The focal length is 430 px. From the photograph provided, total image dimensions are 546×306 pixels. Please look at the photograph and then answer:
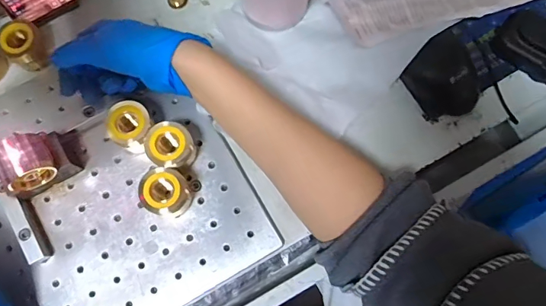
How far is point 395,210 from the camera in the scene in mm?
326

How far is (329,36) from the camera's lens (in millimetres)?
415

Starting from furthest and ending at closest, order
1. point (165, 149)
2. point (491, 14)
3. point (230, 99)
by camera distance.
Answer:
point (491, 14) > point (165, 149) > point (230, 99)

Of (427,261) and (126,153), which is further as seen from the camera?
(126,153)

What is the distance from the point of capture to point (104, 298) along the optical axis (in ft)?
1.25

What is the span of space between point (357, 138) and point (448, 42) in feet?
0.40

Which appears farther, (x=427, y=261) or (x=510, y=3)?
(x=510, y=3)

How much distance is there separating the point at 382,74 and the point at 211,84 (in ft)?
0.55

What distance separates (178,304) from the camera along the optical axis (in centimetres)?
38.2

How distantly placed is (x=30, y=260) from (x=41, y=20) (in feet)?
0.81

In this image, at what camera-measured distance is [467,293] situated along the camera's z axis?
28.4 cm

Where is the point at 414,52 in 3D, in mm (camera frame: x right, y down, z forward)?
(133, -94, 412)

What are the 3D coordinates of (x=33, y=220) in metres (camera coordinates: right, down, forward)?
(-0.219, 0.062, 0.389)

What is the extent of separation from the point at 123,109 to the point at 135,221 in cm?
10.4

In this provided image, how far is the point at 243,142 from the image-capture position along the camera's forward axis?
368 millimetres

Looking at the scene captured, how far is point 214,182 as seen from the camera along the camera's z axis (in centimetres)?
40.5

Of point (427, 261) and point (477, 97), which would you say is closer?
point (427, 261)

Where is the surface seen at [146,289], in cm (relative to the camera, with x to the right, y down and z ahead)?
(-11.4, 12.4, 38.2)

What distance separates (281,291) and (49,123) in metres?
0.28

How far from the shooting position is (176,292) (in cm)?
38.2

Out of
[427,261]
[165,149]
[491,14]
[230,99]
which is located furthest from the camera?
[491,14]

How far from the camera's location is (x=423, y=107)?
0.43 meters

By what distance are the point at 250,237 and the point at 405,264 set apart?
14.4 centimetres
